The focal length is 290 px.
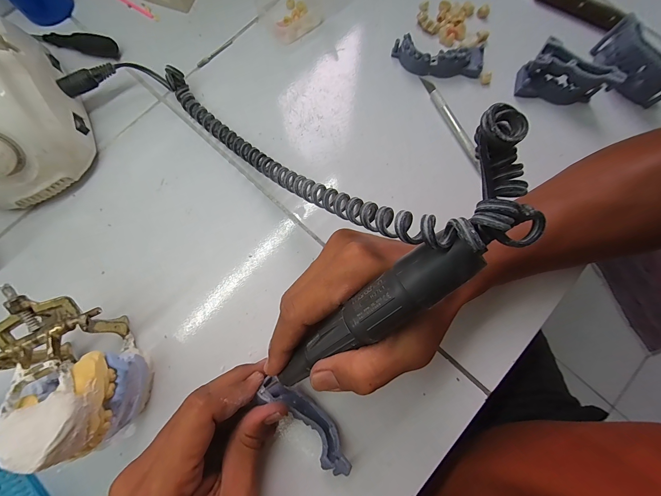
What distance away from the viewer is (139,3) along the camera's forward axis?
30.1 cm

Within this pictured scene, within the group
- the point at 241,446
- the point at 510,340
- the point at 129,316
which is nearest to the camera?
the point at 241,446

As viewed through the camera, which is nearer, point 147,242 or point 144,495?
point 144,495

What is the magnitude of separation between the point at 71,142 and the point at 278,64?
0.198m

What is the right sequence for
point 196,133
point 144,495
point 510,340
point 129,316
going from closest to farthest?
point 144,495
point 129,316
point 196,133
point 510,340

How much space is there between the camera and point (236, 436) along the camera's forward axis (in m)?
0.195

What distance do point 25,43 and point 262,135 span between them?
0.663ft

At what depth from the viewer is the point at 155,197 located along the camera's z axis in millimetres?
267

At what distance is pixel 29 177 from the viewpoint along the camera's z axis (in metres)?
0.234

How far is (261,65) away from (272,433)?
0.336 meters

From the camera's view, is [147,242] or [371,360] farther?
[147,242]

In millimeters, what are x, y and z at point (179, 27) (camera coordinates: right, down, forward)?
(-156, -227, 299)

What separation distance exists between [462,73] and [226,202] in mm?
261

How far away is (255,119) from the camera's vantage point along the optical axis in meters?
0.281

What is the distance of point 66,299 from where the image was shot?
196mm

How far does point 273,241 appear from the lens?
0.260 meters

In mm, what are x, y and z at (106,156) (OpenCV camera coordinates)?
(-212, -87, 274)

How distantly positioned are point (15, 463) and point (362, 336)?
198 mm

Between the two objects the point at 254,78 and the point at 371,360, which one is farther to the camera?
the point at 254,78

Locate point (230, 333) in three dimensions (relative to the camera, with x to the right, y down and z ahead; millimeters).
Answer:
(-85, 72, 245)

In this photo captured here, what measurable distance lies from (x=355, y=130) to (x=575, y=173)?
18.1cm

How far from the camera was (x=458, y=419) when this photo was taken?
0.764 ft

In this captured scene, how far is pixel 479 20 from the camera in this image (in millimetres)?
296
